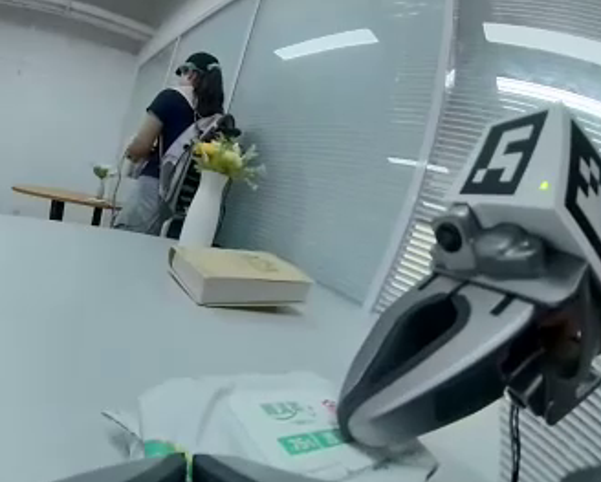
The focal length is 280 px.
Say which is more distant from the camera: the spot at pixel (28, 455) or the spot at pixel (72, 349).
Answer:
The spot at pixel (72, 349).
I want to know how far the spot at pixel (385, 162) is from the camera. I need it in centimeters. A rough figure will do.
Answer:
100 centimetres.
The spot at pixel (224, 230) — depth (centimeters)? A rough figure will do.
Answer:
144 centimetres.
depth of the spot at pixel (308, 79)
I need it in centimeters. A rough figure will do.
Answer:
128 centimetres.
Looking at this photo, what's the depth of the spot at pixel (290, 464) (centimeters)? A rough figure will do.
Answer:
10 centimetres.
